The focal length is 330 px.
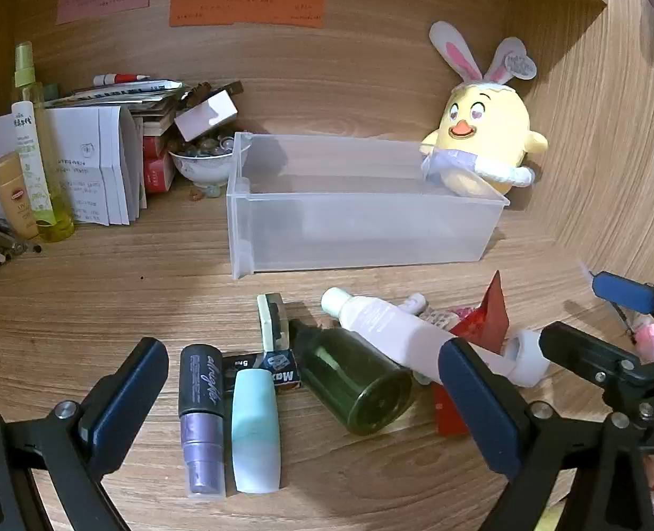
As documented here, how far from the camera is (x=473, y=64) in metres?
0.39

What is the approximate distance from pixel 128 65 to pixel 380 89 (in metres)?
0.37

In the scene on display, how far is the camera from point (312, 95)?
1.387ft

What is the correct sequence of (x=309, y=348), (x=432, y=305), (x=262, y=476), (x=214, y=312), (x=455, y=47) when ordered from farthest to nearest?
(x=455, y=47)
(x=432, y=305)
(x=214, y=312)
(x=309, y=348)
(x=262, y=476)

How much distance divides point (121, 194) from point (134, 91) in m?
0.12

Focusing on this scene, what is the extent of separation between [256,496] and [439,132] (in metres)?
0.50

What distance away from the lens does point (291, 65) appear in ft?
1.27

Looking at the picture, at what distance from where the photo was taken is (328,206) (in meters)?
0.24

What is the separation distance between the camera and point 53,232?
10.22 inches

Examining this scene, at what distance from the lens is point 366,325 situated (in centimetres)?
20.0

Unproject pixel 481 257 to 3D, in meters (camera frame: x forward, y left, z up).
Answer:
(0.334, -0.172, 0.007)

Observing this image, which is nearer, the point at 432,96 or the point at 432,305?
the point at 432,305

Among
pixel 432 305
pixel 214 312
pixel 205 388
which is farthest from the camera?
pixel 432 305

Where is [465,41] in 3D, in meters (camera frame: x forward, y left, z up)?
(0.403, -0.235, 0.357)

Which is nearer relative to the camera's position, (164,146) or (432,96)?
(164,146)

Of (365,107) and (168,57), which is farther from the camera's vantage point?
(365,107)

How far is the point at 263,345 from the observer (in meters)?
0.20

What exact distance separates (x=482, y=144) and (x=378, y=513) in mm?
416

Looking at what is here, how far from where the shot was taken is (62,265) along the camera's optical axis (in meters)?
0.24

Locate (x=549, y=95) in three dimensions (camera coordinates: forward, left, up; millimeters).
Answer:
(351, -338, 244)

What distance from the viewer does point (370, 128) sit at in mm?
474

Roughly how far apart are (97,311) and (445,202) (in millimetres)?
301

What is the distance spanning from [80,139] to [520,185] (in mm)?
519
